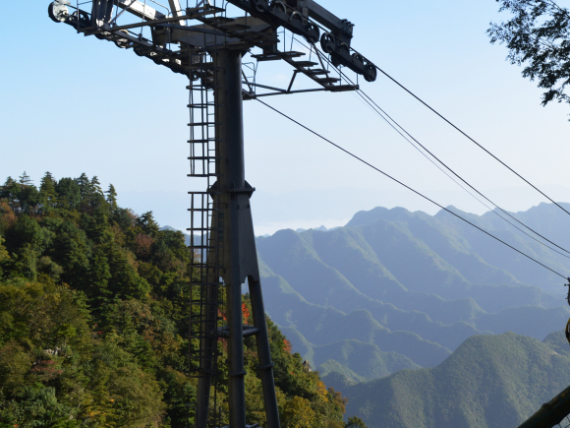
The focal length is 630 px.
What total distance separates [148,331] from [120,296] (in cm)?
501

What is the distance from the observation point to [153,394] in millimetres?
45919

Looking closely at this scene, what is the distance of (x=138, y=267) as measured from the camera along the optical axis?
6694 cm

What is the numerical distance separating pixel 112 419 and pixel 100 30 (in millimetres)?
33035

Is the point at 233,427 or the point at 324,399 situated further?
the point at 324,399

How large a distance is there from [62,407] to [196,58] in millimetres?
27862

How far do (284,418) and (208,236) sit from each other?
41.7 meters

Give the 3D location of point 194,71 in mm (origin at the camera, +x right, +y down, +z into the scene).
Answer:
(-1606, -2551, 11295)

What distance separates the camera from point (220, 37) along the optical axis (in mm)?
11113

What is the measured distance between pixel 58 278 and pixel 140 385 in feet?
63.8

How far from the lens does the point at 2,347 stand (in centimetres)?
3482

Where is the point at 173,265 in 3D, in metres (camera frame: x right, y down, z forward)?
(-12.06, 5.49, 70.82)

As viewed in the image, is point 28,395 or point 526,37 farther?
point 28,395

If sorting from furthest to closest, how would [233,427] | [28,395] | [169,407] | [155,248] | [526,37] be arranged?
1. [155,248]
2. [169,407]
3. [28,395]
4. [526,37]
5. [233,427]

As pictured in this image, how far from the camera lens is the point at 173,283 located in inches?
2666

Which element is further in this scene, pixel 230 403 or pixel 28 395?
pixel 28 395

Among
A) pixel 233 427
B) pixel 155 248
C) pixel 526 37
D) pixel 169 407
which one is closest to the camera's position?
pixel 233 427

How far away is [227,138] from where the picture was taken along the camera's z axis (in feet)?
35.7

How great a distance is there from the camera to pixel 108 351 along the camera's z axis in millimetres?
44948

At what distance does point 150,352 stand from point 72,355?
1298cm

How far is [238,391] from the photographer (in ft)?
35.0

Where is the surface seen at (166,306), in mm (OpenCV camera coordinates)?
(-11552, 9034, 64239)

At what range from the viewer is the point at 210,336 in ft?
34.3
